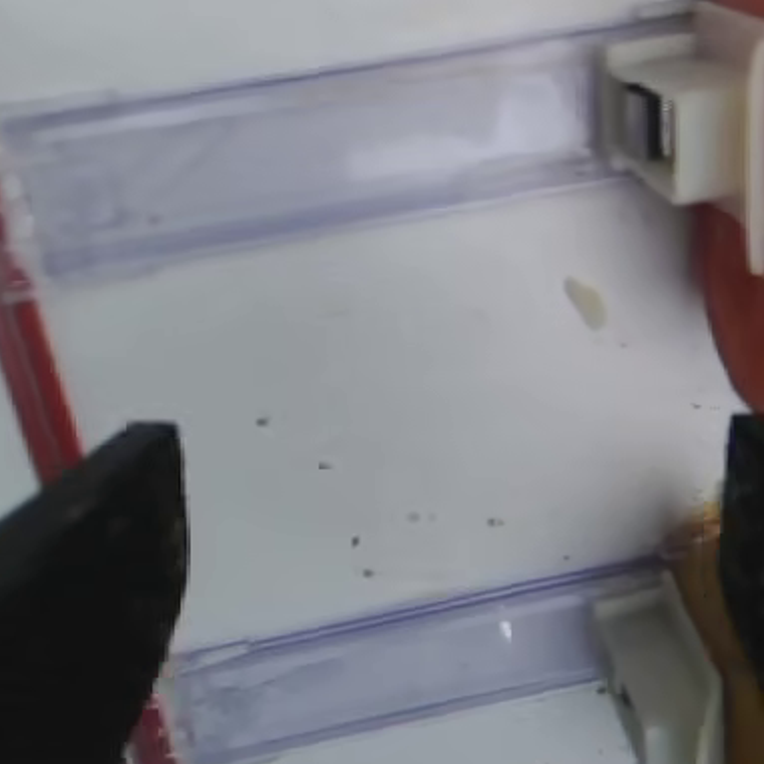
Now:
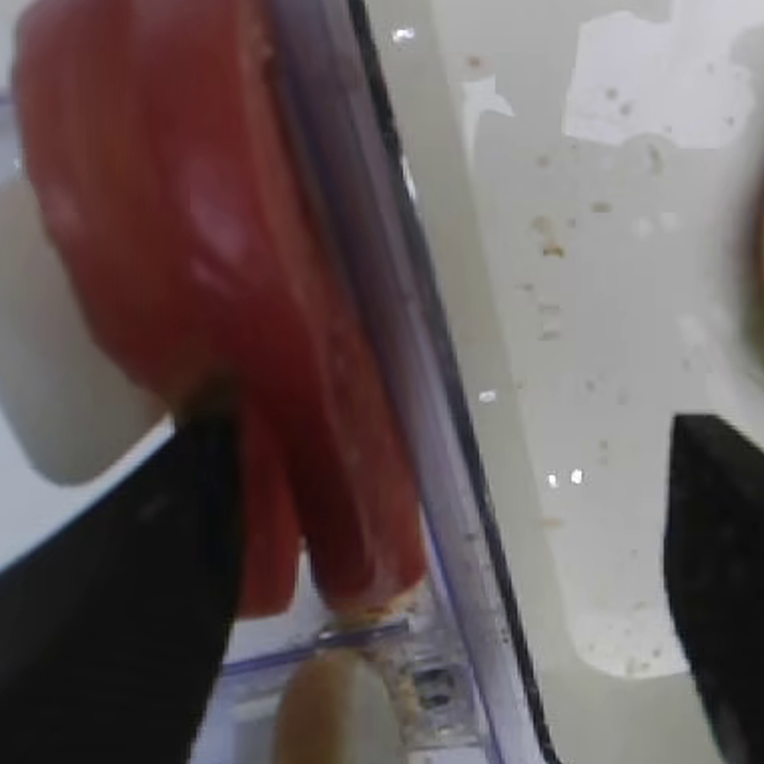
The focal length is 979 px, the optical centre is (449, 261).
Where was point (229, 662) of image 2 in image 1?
[592, 567]
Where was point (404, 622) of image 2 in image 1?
hidden
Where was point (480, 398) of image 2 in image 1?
out of view
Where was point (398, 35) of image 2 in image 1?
out of view
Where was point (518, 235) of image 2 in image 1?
out of view
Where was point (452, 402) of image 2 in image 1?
out of view
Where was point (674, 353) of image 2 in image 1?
out of view
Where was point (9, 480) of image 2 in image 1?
[469, 372]
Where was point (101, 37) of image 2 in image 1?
out of view
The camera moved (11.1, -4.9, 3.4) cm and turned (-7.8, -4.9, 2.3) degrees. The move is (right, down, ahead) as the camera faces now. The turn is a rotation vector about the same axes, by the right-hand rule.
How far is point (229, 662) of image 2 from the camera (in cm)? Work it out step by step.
Match in image 1: (592, 567)
Lens distortion: small
With the camera's turn undone = (592, 567) rotated by (7.8, 4.9, -2.3) degrees = (682, 422)
Shift in x = 682 − 229 = 453 px
Pixels from centre = 682 − 449 = 233 px
Depth = (focal length × move right − pixels from centre × move ahead) / shift = (979 × 11.1 − 233 × 3.4) / 453 = (10866.9 − 792.2) / 453 = 10074.7 / 453 = 22.2 cm
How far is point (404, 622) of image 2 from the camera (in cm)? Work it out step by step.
Match in image 1: hidden, so can't triangulate
Depth by eye ≈ 21.9 cm
